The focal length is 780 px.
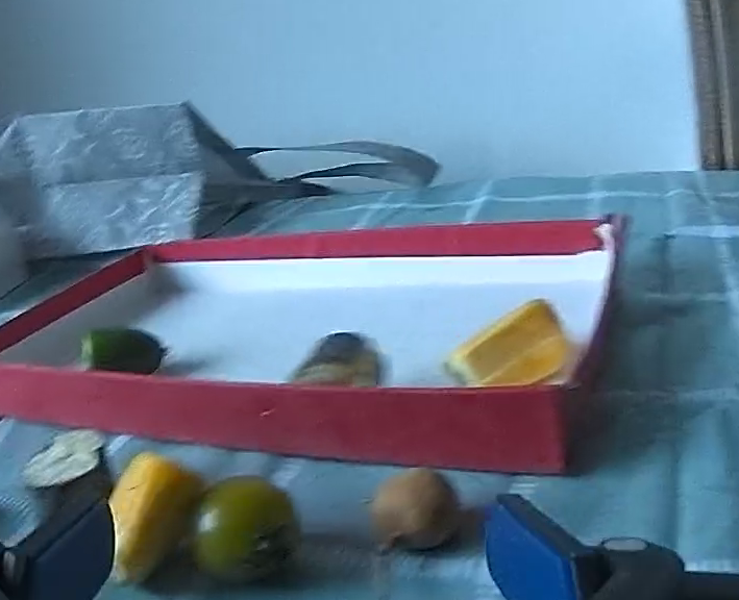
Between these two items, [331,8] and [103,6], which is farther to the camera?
[103,6]

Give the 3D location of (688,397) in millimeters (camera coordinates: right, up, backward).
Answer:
(130, -38, -294)

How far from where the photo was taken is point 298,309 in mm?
447

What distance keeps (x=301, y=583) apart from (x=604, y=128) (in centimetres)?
66.9

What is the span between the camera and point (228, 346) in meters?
0.41

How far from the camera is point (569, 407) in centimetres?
25.4

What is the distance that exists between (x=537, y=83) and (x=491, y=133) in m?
0.07

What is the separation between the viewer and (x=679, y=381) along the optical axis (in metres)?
0.31

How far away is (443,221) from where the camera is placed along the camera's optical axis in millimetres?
585

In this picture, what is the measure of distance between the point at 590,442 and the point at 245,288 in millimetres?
281

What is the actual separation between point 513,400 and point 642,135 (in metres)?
0.61

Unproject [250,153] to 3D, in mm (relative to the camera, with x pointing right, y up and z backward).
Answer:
(-107, 133, -691)

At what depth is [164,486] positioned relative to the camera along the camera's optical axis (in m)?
0.23

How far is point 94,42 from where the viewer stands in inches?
36.46

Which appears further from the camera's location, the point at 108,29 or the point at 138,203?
the point at 108,29

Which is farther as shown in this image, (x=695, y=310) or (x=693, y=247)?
(x=693, y=247)

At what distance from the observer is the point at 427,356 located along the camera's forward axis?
1.202 feet

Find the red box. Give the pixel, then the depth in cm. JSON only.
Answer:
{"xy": [284, 414], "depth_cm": 28.8}
